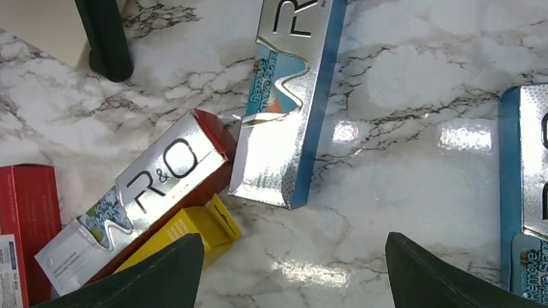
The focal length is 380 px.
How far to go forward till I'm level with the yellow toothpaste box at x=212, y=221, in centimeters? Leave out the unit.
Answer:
8.9
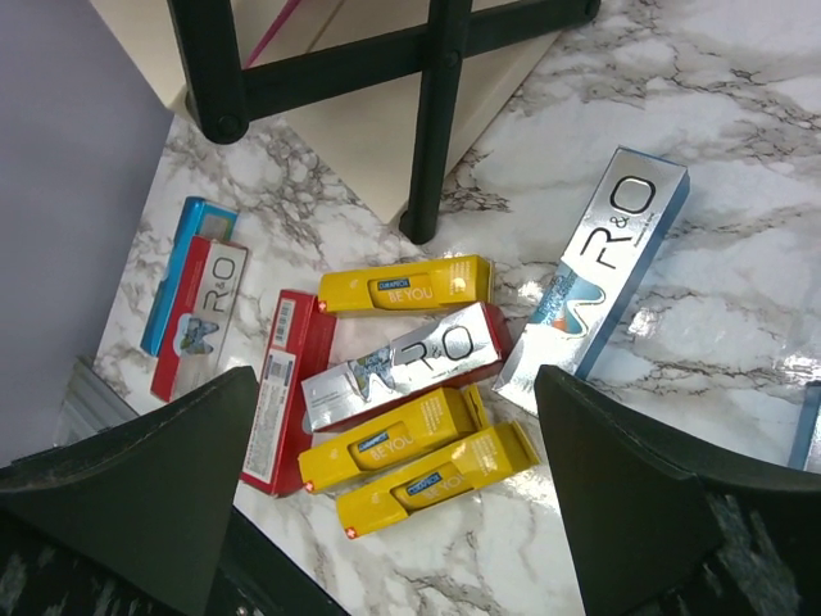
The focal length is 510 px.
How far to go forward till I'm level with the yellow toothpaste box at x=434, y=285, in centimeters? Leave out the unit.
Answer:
19.1
